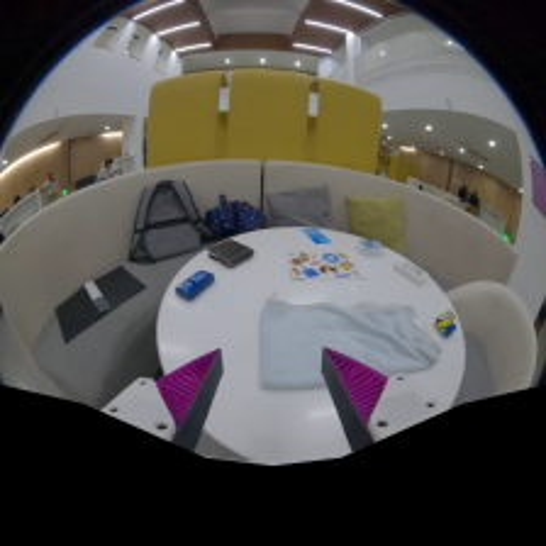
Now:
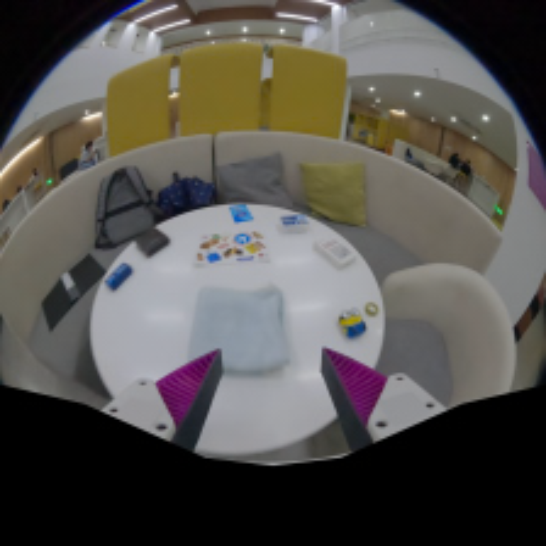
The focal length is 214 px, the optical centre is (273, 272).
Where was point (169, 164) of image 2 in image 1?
[216, 185]
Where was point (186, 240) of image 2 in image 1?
[270, 254]
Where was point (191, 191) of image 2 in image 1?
[240, 215]
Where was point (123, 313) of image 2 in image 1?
[213, 325]
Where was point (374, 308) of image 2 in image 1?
[452, 315]
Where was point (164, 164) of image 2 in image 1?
[211, 184]
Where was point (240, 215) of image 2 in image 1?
[317, 237]
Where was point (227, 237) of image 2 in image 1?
[315, 255]
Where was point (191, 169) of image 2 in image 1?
[238, 193]
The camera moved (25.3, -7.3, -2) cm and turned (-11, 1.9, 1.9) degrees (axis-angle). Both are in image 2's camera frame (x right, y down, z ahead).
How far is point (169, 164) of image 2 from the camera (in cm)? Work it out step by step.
In image 1: (216, 185)
Lens distortion: too large to triangulate
Depth by eye ≈ 113.9 cm
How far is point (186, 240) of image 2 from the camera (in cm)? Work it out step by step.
In image 1: (270, 254)
Lens distortion: too large to triangulate
Depth by eye ≈ 65.6 cm
